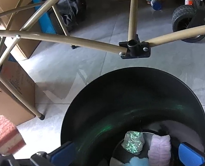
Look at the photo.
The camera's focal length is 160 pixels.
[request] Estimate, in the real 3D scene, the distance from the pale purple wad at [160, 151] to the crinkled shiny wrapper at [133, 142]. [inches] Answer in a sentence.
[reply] Taking depth into account, the pale purple wad at [160, 151] and the crinkled shiny wrapper at [133, 142] are 3 inches apart.
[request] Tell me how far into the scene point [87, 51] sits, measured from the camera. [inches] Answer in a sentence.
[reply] Measured from the camera, point [87, 51] is 32 inches away.
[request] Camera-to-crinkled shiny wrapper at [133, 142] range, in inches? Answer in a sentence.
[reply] The camera sees the crinkled shiny wrapper at [133, 142] at a depth of 16 inches.
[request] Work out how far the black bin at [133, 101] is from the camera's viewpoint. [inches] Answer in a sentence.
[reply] The black bin at [133, 101] sits 14 inches from the camera.
